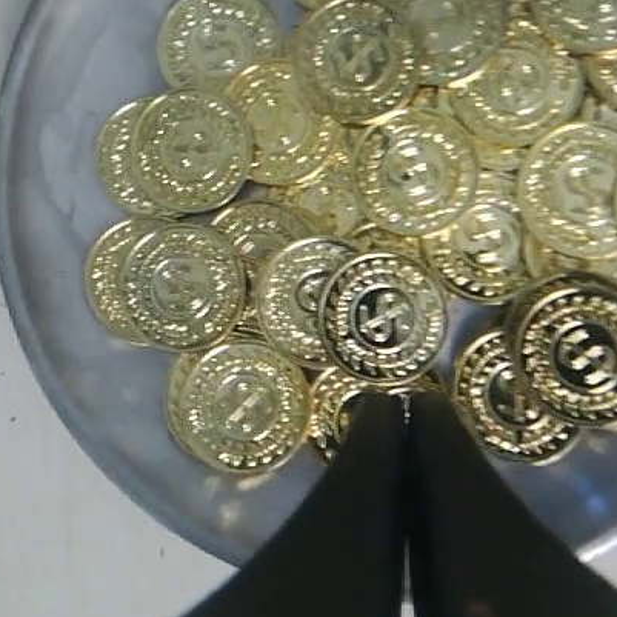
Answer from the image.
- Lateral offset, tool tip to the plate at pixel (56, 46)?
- 0.091 m left.
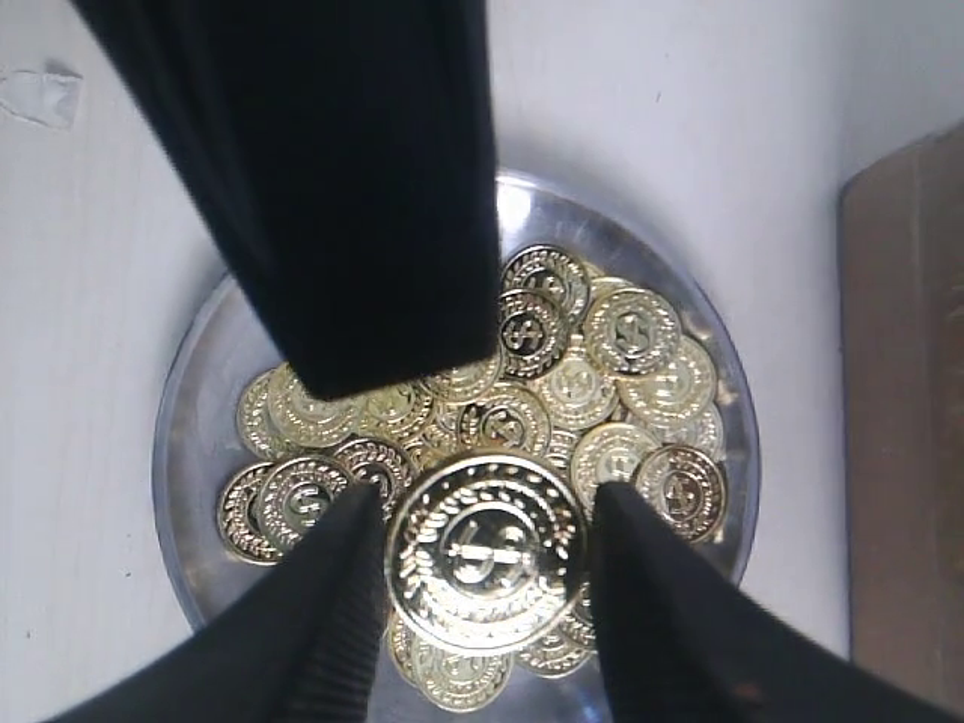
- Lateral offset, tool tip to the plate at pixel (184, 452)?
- 0.098 m left.
